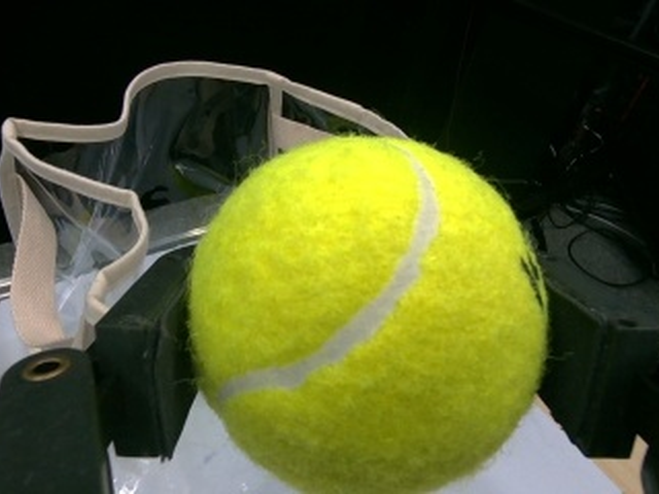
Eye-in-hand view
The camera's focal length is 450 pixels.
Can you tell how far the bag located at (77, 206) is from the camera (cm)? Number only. 25.1
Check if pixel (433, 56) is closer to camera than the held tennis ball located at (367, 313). Nope.
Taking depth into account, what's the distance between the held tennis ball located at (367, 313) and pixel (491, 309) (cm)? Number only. 1.9
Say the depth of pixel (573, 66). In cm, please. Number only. 135.5
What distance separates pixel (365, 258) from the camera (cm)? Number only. 6.2
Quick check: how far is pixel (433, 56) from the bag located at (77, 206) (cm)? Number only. 123.9
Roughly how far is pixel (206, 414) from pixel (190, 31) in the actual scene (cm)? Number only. 90.2
